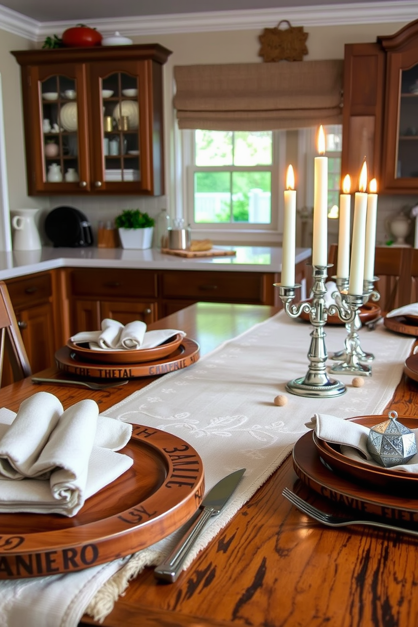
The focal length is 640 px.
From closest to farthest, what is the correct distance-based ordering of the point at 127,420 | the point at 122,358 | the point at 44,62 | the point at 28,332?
1. the point at 127,420
2. the point at 122,358
3. the point at 28,332
4. the point at 44,62

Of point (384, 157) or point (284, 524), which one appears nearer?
point (284, 524)

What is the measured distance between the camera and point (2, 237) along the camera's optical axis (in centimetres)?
406

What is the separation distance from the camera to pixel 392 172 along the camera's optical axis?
3584mm

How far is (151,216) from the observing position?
430 centimetres

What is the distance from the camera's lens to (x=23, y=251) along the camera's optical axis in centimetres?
406

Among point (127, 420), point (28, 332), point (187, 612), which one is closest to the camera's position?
point (187, 612)

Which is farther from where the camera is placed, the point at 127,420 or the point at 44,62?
the point at 44,62

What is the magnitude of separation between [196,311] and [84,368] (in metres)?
0.83

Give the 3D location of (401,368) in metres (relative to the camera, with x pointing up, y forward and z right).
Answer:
(-0.13, 1.49, 0.45)

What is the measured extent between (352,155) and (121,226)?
152 cm

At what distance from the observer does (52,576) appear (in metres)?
0.66

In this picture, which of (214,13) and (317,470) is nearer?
(317,470)

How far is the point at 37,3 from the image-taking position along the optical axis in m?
3.73

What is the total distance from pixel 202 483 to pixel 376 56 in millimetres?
3283

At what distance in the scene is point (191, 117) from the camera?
4082mm

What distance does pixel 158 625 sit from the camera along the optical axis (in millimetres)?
603

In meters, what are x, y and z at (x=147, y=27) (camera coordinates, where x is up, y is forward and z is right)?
(1.82, 4.04, -0.39)

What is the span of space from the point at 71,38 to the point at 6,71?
47cm

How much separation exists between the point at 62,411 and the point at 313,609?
1.46 ft

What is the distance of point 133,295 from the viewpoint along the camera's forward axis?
141 inches

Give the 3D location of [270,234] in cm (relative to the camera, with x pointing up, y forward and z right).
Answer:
(52, 425, 41)

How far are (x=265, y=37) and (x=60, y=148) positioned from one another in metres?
1.46
